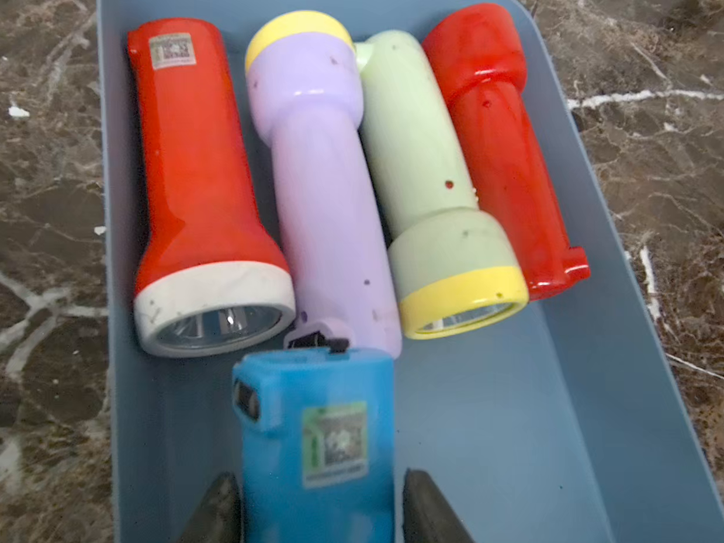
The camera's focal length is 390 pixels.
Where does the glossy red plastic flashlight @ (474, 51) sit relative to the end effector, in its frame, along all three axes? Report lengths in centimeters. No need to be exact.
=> 7 to the right, 9 up, 13 forward
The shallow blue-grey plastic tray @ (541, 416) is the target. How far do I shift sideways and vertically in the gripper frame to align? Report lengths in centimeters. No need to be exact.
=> 10 to the right, 4 down
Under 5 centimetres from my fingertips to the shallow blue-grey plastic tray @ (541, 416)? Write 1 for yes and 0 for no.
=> 0
